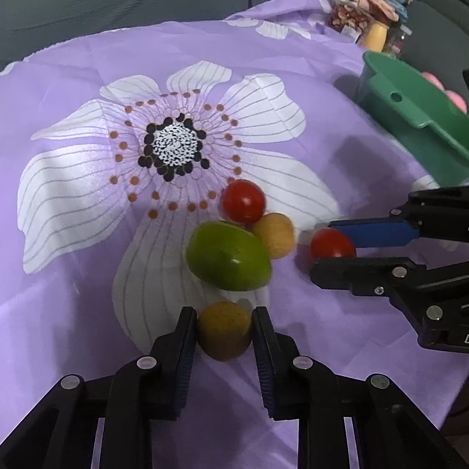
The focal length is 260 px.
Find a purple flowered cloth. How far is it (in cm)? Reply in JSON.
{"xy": [51, 195], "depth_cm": 11.8}
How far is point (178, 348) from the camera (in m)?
0.086
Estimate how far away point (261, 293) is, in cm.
14.0
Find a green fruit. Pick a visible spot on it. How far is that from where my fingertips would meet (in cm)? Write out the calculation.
Where the fingertips would meet: at (225, 314), depth ≈ 13.1 cm
Green fruit: at (223, 254), depth ≈ 11.9 cm
Forward = object depth − fingertip depth = 11.9 − 13.1 = -1.2 cm
Right of the fingertips ≈ -0.1 cm
Down from the fingertips ≈ -3.1 cm
Distance = √(forward² + right² + down²) = √((-1.2)² + (-0.1)² + (-3.1)²) = 3.3 cm
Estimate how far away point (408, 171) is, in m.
0.177
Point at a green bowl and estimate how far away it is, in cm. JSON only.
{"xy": [394, 104], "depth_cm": 15.9}
